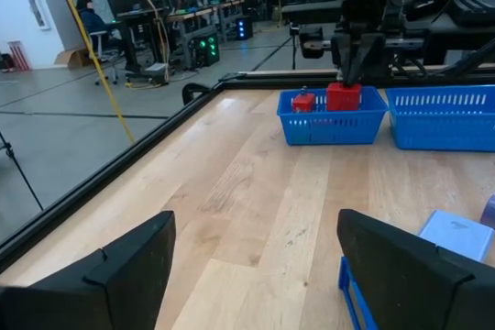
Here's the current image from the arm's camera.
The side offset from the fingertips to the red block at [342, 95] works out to 15.6 cm right.
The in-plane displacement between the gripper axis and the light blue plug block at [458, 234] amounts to 17.5 cm right and 7.5 cm down.
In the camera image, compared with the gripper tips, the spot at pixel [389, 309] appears lower.
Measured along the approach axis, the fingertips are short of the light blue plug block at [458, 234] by 10.8 cm.
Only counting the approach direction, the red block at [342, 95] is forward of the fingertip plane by 34.8 cm.
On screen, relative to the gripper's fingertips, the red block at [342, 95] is higher.
